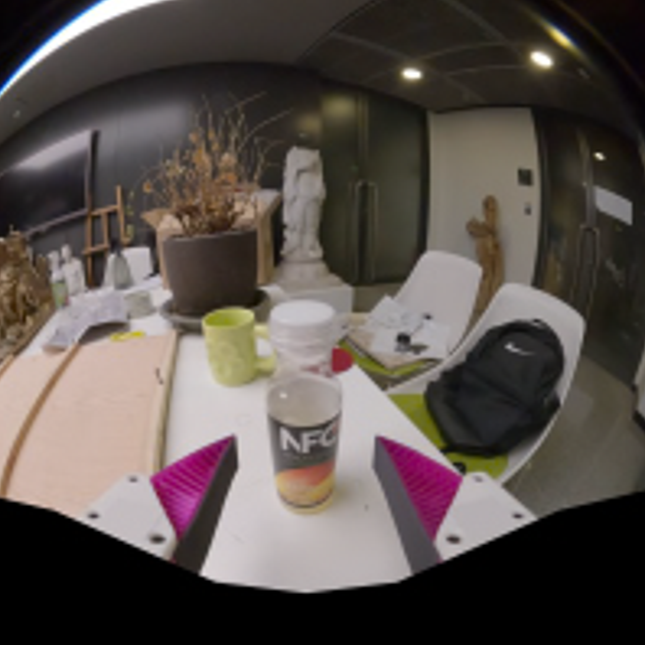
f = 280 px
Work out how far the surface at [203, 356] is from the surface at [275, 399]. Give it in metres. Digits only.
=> 0.36
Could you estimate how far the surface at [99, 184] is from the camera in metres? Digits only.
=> 1.72
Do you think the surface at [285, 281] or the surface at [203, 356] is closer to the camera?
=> surface at [203, 356]
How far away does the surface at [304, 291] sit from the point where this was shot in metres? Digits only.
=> 2.33
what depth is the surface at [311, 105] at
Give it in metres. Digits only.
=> 2.41
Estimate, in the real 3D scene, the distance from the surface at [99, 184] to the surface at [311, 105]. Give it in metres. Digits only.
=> 2.29
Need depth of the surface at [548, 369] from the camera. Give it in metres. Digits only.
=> 0.57
